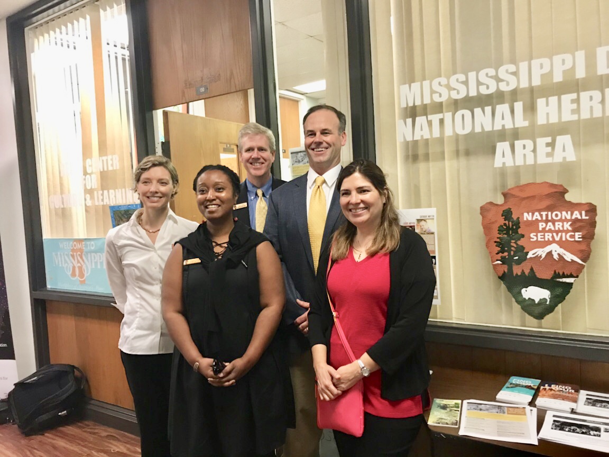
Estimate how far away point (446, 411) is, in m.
1.415
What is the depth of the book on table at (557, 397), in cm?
146.5
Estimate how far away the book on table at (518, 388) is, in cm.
153.8
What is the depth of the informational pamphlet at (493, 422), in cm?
134.3
